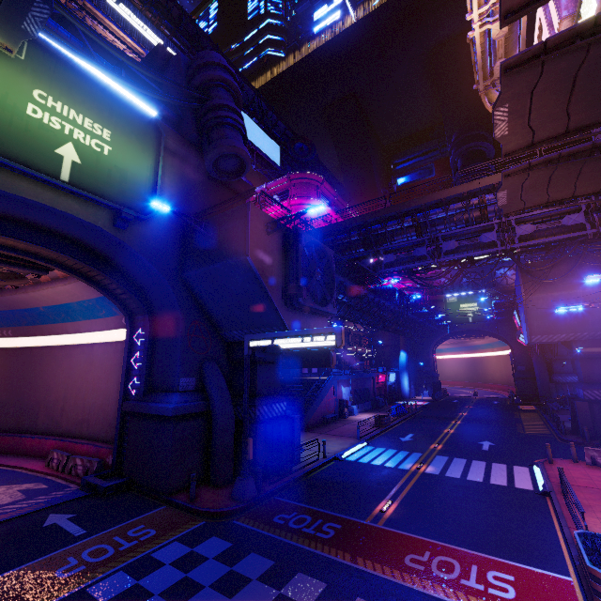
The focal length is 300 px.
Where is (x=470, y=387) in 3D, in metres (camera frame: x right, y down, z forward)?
(43.39, 22.11, 76.50)

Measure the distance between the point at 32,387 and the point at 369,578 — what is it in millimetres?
26510

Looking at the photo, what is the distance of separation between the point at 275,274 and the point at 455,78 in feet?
235

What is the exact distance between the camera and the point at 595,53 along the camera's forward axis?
7.01m

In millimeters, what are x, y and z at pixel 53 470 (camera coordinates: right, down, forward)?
(-14667, 10047, 17812)

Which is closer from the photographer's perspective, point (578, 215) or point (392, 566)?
point (392, 566)

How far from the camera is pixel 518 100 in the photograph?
8180 millimetres

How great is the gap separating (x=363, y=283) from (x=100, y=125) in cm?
1954

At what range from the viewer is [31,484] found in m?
16.0

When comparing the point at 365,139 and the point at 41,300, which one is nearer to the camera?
the point at 41,300

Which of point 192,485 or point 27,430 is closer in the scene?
point 192,485

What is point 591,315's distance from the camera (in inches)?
902

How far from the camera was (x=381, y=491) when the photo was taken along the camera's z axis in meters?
14.3

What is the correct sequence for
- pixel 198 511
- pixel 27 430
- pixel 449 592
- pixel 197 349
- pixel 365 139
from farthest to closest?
pixel 365 139
pixel 27 430
pixel 197 349
pixel 198 511
pixel 449 592

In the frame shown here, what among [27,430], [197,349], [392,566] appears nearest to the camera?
[392,566]

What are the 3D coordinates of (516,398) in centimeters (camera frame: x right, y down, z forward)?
(3171, 1444, 4422)

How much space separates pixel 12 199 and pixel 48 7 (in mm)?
6402

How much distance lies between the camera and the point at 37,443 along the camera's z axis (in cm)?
2070

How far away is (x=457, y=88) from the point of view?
6178 centimetres

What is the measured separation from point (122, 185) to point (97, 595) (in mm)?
14529

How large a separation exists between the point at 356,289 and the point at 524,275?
13.4m

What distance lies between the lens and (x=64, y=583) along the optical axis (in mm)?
8461

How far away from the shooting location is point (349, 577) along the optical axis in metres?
8.53
